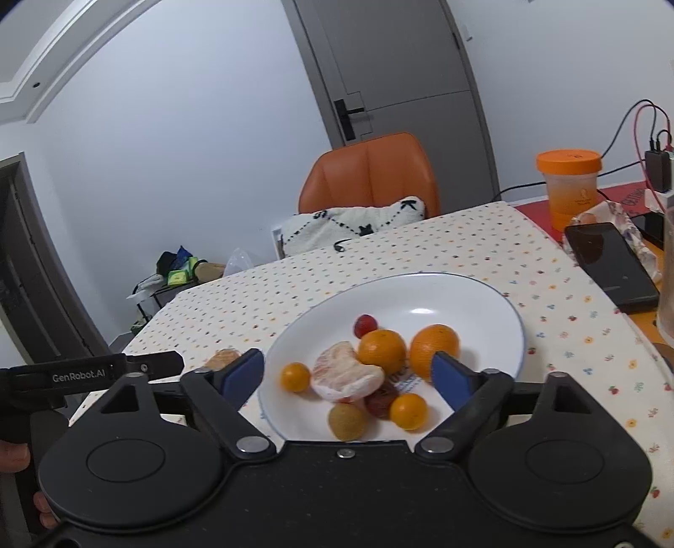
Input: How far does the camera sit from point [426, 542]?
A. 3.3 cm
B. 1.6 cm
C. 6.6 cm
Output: A. 3.3 cm
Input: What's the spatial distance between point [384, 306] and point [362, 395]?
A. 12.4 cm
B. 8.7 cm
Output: A. 12.4 cm
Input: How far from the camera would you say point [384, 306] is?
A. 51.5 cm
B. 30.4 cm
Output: B. 30.4 cm
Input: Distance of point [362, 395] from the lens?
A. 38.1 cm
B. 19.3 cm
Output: B. 19.3 cm
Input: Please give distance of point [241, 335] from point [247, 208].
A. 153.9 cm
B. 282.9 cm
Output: A. 153.9 cm
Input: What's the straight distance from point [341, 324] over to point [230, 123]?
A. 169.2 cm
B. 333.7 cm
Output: A. 169.2 cm
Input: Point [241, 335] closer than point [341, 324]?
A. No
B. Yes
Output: A. No
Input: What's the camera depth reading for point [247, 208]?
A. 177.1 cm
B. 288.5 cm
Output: A. 177.1 cm
